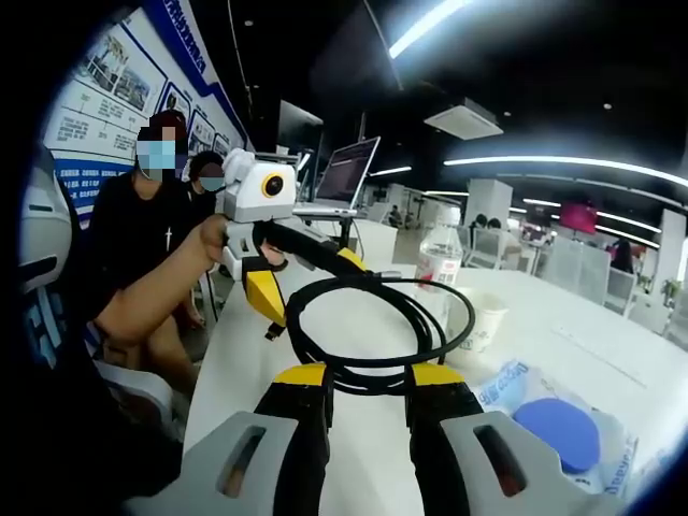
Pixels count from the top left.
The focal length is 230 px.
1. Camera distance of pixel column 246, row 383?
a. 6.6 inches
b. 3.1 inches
a.
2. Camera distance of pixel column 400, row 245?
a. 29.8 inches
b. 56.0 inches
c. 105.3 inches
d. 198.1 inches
d.
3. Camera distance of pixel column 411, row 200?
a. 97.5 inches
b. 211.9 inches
b.
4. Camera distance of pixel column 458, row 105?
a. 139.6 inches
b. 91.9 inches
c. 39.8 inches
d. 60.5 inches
b.
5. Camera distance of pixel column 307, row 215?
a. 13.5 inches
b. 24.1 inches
b.
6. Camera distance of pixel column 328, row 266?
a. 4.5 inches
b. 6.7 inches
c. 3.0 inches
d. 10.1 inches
d.
